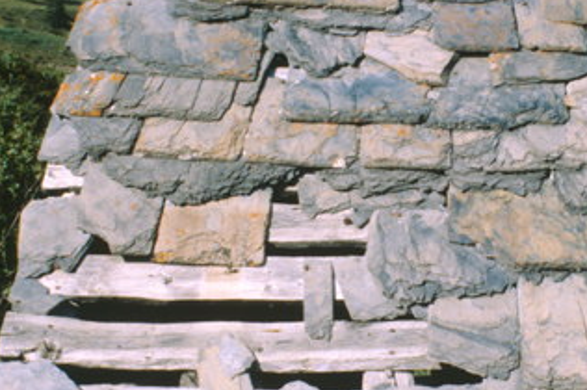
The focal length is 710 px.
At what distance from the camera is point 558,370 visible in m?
2.12

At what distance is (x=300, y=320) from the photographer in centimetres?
257

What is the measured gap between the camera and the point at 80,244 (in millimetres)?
2663

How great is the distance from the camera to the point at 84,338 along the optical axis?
8.46 ft

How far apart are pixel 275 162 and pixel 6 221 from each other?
3.42 meters

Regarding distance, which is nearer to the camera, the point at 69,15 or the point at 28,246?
the point at 28,246

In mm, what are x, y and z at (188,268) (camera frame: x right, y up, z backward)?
(-338, -256, -2585)

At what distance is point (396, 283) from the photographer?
239 cm

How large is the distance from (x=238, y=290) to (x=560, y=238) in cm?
112

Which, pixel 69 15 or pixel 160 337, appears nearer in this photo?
pixel 160 337

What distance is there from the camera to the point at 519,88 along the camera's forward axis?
8.77 ft

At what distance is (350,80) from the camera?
2.79 m

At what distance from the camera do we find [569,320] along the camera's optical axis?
2192 mm

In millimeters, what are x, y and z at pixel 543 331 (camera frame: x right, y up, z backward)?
(808, -445, -2190)

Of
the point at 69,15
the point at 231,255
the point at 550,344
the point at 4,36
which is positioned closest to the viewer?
the point at 550,344

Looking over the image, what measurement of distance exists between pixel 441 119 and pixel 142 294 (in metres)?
1.22

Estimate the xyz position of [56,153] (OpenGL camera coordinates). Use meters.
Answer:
(-0.81, 0.14, -2.81)

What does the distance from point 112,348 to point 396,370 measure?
95 centimetres

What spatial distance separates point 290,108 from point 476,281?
961 millimetres

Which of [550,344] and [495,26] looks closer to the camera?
[550,344]

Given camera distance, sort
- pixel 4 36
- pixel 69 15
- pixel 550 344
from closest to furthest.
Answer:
pixel 550 344
pixel 4 36
pixel 69 15

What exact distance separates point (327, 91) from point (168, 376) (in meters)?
1.40

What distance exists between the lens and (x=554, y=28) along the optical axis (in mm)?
2819
